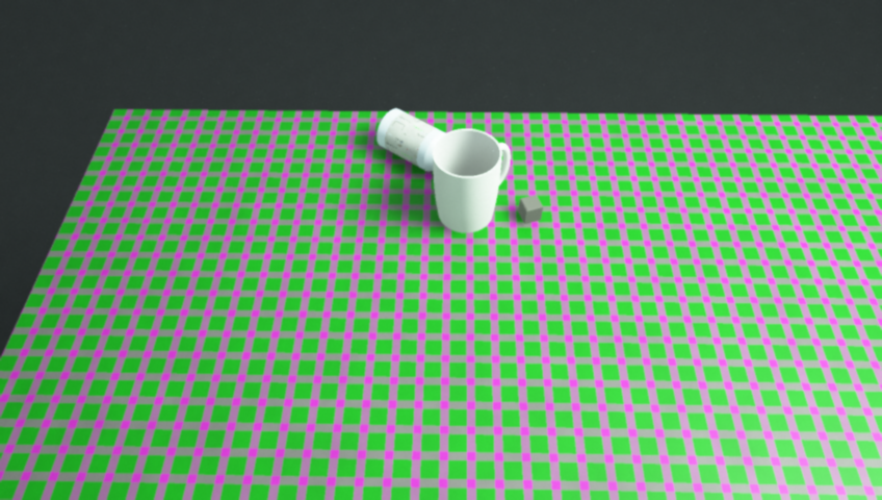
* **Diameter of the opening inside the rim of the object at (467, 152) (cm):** 8.5 centimeters
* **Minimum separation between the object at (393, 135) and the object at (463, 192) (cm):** 1.5 centimeters
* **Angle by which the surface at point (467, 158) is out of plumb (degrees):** 2 degrees
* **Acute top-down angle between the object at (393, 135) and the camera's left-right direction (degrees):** 37 degrees
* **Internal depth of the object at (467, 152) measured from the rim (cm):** 11.0 centimeters
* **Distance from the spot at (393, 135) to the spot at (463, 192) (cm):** 18.3 centimeters
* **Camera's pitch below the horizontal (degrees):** 52 degrees
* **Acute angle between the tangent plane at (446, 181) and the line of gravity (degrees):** 1 degree
